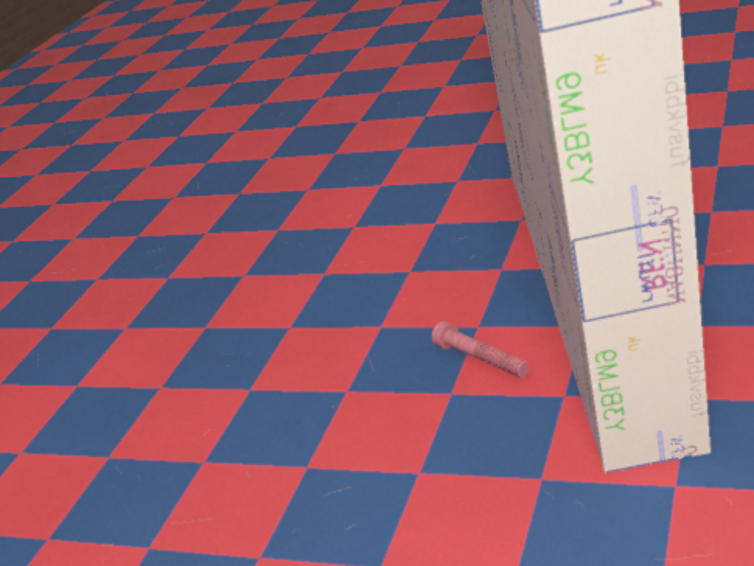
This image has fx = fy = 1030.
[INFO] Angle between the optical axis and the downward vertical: 60 degrees
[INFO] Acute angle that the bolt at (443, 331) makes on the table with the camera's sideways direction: 49 degrees
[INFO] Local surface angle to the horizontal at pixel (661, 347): 90 degrees
